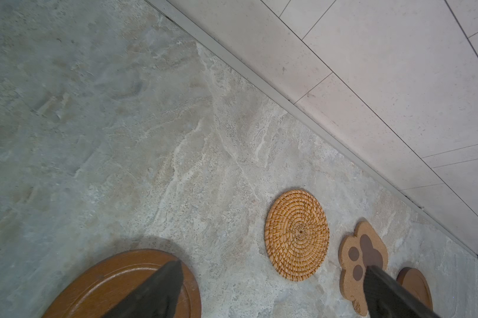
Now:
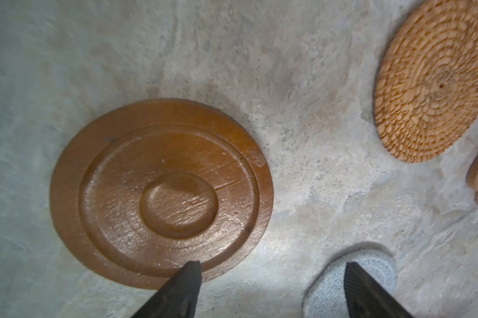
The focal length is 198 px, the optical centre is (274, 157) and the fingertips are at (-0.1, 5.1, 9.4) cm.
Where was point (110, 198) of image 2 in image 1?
out of view
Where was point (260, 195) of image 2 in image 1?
[191, 313]
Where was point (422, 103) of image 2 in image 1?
[292, 242]
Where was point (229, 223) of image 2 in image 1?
out of view
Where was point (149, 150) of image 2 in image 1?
[122, 283]
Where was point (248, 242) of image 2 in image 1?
out of view
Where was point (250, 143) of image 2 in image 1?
[188, 273]
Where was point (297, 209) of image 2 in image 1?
out of view
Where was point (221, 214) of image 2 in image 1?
out of view
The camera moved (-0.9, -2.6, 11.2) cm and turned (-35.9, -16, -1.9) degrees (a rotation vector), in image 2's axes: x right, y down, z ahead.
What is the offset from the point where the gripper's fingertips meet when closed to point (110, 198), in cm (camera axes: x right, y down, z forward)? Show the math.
In image 1: out of view, so can't triangulate
Estimated depth ≈ 10.3 cm
Right of the camera = (x − centre x) × depth / focal length = (110 − 274) × 10.3 / 198 = -8.5 cm
Down from the camera = (y − centre y) × depth / focal length = (198 − 157) × 10.3 / 198 = 2.1 cm
Offset = (right, down, depth) − fingertips = (-8.5, 2.1, 10.3) − (-0.1, 5.1, 9.4) = (-8.4, -3.0, 0.9) cm
Would the fingertips close on that exact spot? no
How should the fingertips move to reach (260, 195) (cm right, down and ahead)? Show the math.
In image 1: (191, 313)
Lens distortion: small, but non-square pixels can throw off triangulation
Estimated depth ≈ 12.4 cm
Right of the camera ≈ -0.8 cm
Down from the camera ≈ 2.2 cm
Offset = (right, down, depth) − fingertips = (-0.8, 2.2, 12.4) − (-0.1, 5.1, 9.4) = (-0.7, -2.9, 3.0) cm
Would the fingertips close on that exact spot? no
